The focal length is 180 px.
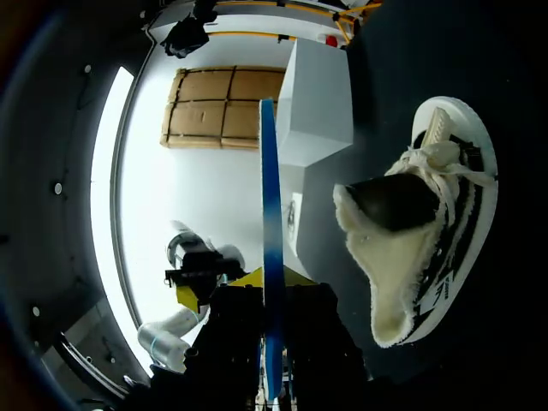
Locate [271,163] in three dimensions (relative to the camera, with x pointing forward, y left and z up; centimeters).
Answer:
(8.9, 0.2, 2.0)

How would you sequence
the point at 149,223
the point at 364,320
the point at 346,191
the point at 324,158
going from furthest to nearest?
the point at 149,223 → the point at 324,158 → the point at 364,320 → the point at 346,191

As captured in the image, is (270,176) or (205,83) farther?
(205,83)

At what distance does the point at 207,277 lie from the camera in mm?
280

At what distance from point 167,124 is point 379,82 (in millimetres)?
1606

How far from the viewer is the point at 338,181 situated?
41.1 centimetres

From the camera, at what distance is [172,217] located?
145.6 centimetres

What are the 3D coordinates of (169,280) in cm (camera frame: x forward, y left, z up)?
(22.9, 16.3, -12.0)

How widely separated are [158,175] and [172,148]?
0.900 feet

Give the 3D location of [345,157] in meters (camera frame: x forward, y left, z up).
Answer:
(0.381, -0.159, 0.103)

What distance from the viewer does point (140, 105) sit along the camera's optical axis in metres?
1.306

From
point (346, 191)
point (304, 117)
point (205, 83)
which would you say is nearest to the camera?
point (346, 191)

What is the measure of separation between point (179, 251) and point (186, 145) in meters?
1.337

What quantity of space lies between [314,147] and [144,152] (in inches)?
66.54

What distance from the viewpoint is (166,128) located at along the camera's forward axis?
50.30 inches

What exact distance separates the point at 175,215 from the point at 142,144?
0.802m

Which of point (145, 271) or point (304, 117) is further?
point (145, 271)

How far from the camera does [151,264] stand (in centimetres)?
145.9

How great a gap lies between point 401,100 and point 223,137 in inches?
53.45

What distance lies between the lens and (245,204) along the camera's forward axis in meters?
1.519

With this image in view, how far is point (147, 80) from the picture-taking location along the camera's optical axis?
1276 millimetres

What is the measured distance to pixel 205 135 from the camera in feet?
4.374

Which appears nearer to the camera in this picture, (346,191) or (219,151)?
(346,191)
